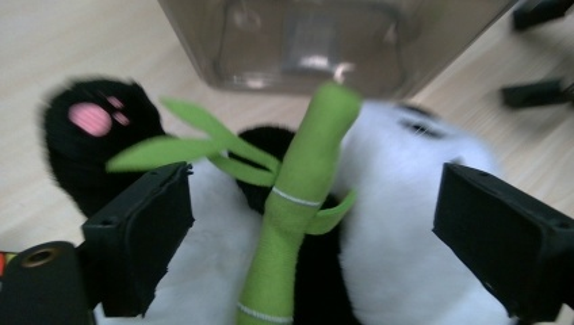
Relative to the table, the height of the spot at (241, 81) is 0 mm.
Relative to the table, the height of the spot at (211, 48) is 46 mm.
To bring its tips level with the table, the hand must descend 106 mm.
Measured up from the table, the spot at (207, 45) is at 48 mm.
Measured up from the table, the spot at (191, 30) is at 65 mm.
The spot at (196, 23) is 70 mm above the table.
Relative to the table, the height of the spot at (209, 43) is 51 mm.
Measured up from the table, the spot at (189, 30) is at 66 mm.
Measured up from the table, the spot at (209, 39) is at 55 mm.
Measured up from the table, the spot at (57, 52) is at 0 mm.
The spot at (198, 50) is 46 mm above the table.
